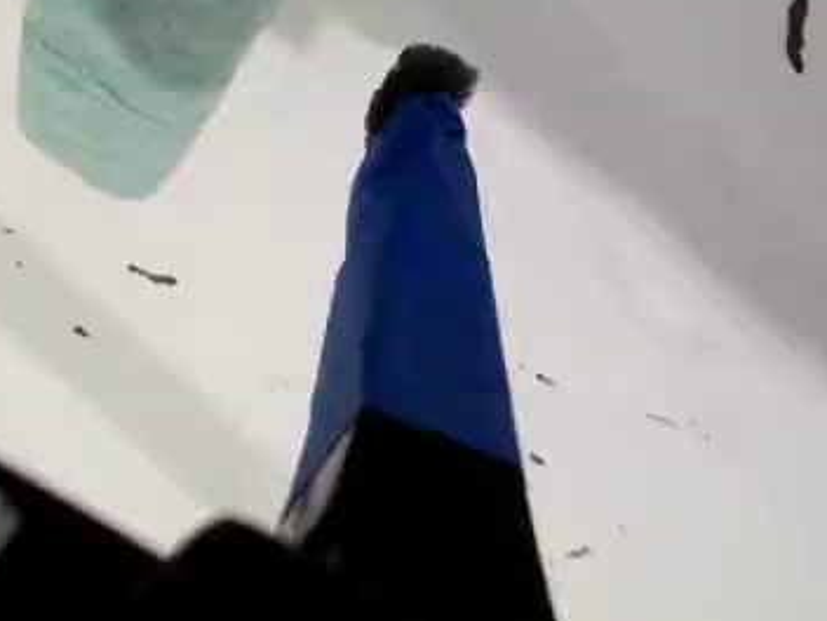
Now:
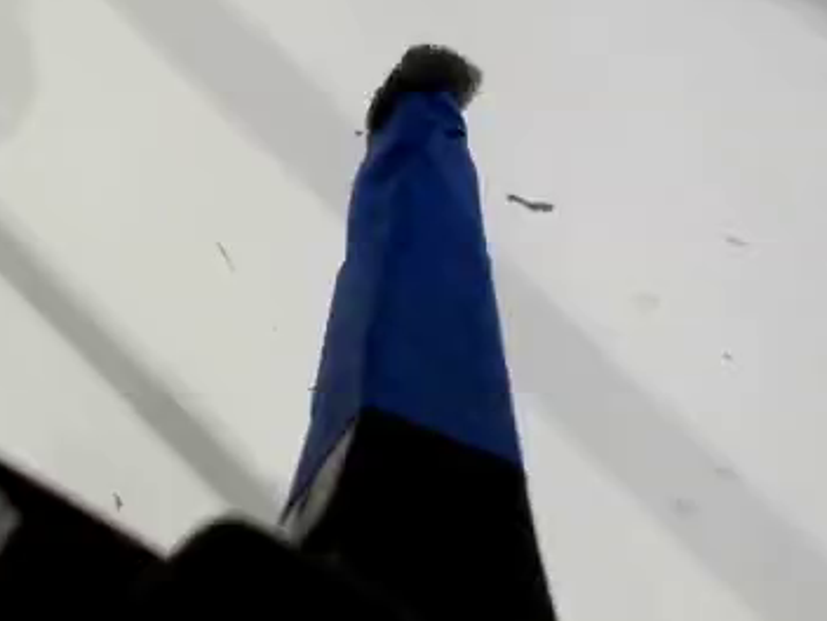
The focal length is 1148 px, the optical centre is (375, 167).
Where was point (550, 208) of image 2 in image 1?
[174, 282]
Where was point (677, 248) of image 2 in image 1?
[302, 324]
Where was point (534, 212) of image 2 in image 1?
[157, 285]
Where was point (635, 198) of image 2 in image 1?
[253, 277]
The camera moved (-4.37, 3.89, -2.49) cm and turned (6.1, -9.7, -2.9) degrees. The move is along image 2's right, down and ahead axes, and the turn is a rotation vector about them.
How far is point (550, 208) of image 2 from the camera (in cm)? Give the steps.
In image 1: (174, 282)
Lens distortion: small
Corrected for the turn = (174, 282) rotated by (-6.1, 9.7, 2.9) degrees = (360, 399)
Shift in y = 399 - 208 = 191 px
Pixels from centre = 399 - 167 = 232 px
Depth = (focal length * move down - pixels from centre * move ahead) / shift = (1148 * 3.89 - 232 * (-2.49)) / 191 = (4465.72 - (-577.68)) / 191 = 5043.4 / 191 = 26.4 cm
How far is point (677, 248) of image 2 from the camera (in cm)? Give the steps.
In image 1: (302, 324)
Lens distortion: small
Corrected for the turn = (302, 324) rotated by (-6.1, 9.7, 2.9) degrees = (486, 453)
Shift in y = 453 - 248 = 205 px
Pixels from centre = 453 - 167 = 286 px
Depth = (focal length * move down - pixels from centre * move ahead) / shift = (1148 * 3.89 - 286 * (-2.49)) / 205 = (4465.72 - (-712.14)) / 205 = 5177.86 / 205 = 25.3 cm
